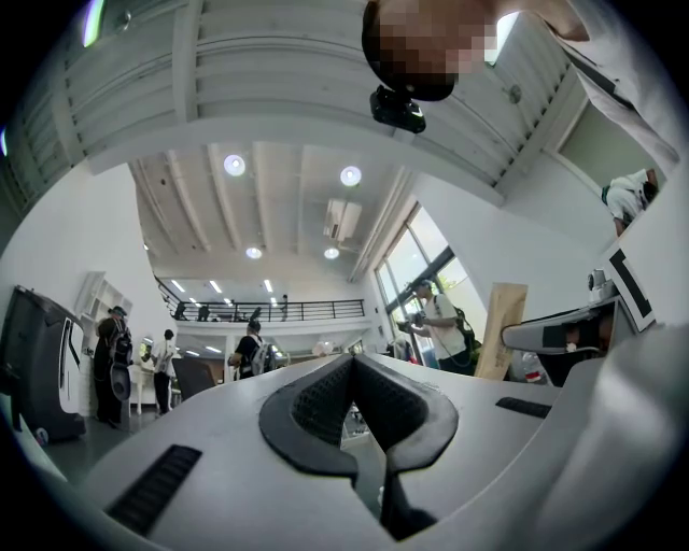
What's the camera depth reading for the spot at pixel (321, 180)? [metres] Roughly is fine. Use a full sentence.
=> Relative to the camera, the spot at pixel (321, 180) sits at a depth of 4.2 metres.
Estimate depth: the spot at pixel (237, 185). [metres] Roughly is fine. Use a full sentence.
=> Along the camera's viewing axis, the spot at pixel (237, 185) is 4.0 metres out.
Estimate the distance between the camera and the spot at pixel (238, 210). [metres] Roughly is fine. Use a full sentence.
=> The spot at pixel (238, 210) is at a depth of 4.6 metres.
